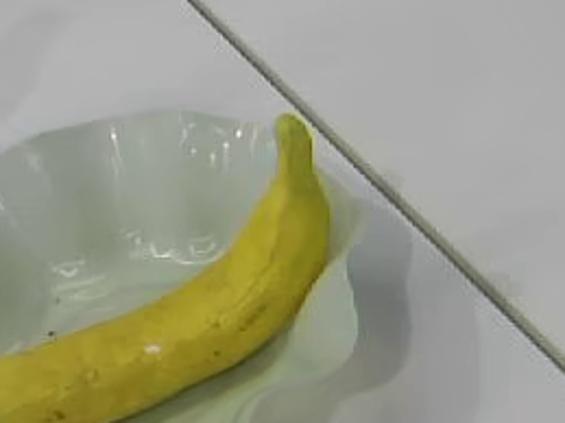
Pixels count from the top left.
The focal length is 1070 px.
Distance from point [511, 144] to point [162, 393]? (in millimeters) Answer in JSON. -> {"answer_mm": 224}
Distance from point [406, 297] to point [459, 413]? (in millimeters) Answer in JSON. -> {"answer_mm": 70}
Distance from point [267, 138] to point [16, 284]? (in millimeters) Answer in JSON. -> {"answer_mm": 140}
Camera-to-point [459, 413] range? (in millimeters) Answer in JSON. -> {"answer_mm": 440}
